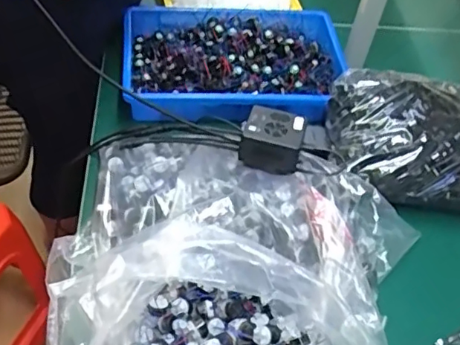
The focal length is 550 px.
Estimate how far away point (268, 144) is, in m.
0.694
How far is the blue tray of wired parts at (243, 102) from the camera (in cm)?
93.1
